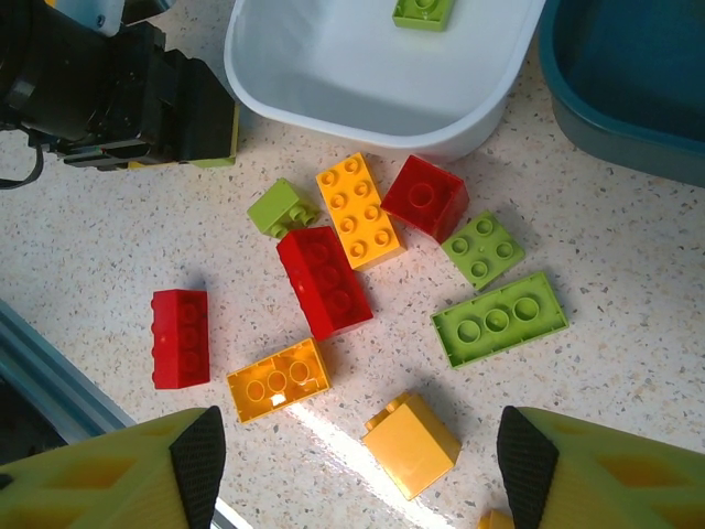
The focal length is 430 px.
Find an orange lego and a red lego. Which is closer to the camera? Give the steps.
Orange lego: pixel (368, 236), depth ≈ 24.9 cm
Red lego: pixel (426, 197), depth ≈ 22.1 cm
Depths: 22.1 < 24.9
Closer: red lego
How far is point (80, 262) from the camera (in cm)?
35.2
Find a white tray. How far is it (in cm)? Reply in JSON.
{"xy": [328, 66], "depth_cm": 28.9}
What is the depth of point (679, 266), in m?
0.213
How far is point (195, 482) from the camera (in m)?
0.079
